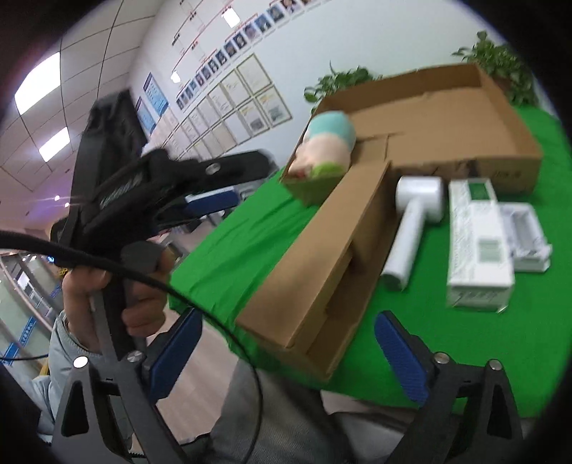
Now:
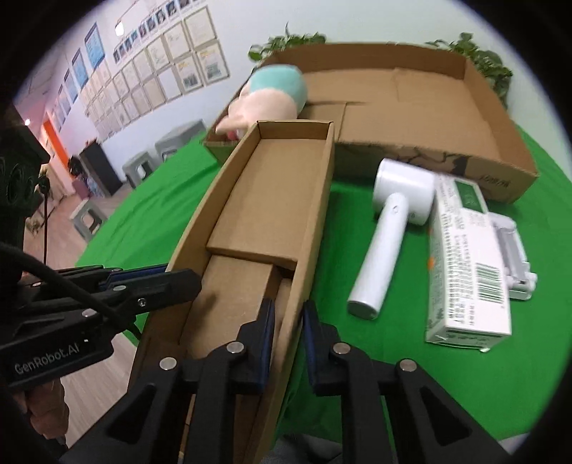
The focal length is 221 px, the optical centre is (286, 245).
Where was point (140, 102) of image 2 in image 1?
[212, 146]
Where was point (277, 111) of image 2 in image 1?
[334, 151]
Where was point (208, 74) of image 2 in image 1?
[272, 117]
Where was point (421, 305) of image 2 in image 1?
[442, 281]
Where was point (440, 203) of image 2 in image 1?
[453, 202]
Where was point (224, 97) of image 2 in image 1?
[290, 138]
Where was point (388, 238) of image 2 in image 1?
[410, 232]
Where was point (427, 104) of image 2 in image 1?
[451, 121]
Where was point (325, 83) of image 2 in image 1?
[370, 120]
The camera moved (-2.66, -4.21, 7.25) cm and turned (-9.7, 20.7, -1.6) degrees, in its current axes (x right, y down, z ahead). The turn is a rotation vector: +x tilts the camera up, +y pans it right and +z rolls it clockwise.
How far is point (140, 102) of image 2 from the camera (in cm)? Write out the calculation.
Match in image 1: (212, 146)
Lens distortion: too large to triangulate
Estimated depth: about 128.6 cm
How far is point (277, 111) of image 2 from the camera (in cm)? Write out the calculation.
Match in image 1: (334, 151)
Lens distortion: too large to triangulate
Estimated depth: about 23.7 cm
